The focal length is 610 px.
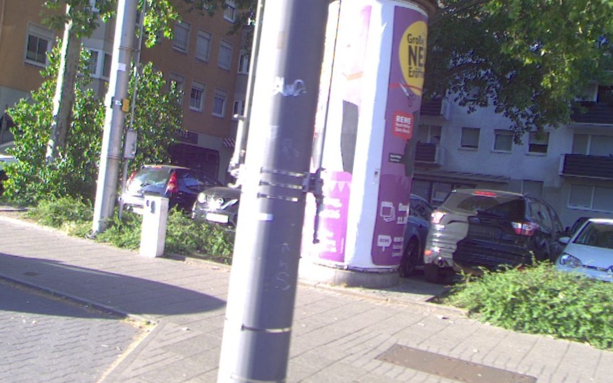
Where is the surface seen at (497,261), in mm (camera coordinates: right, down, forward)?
(2853, 1018, 9330)

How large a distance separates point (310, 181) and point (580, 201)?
34.9 metres

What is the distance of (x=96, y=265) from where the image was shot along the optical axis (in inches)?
316

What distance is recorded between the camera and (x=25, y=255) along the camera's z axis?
817cm

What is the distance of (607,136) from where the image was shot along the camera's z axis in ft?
114

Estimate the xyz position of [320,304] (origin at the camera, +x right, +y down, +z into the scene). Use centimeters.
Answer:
(16, 129, 720)

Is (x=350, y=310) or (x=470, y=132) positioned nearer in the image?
(x=350, y=310)

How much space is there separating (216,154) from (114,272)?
1148 inches

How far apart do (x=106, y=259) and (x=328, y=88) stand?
19.3ft

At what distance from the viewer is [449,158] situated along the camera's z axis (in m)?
38.5

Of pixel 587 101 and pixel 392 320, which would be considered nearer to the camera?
pixel 392 320

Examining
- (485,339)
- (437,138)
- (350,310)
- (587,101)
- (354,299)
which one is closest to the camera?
(485,339)

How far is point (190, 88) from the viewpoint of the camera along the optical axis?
109 feet

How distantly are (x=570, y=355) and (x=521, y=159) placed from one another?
1258 inches

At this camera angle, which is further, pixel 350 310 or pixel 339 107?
pixel 339 107

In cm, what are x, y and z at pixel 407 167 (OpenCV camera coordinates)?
(137, -32, 844)

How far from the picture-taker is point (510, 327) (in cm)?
700

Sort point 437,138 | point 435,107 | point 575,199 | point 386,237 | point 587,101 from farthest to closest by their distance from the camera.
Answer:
point 437,138 > point 435,107 > point 575,199 > point 587,101 > point 386,237

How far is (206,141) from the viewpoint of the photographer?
35071 mm

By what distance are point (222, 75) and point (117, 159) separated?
26327mm

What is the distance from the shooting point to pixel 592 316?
6.81 metres

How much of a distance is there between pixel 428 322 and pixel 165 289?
10.1ft

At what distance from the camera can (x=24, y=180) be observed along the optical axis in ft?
45.8
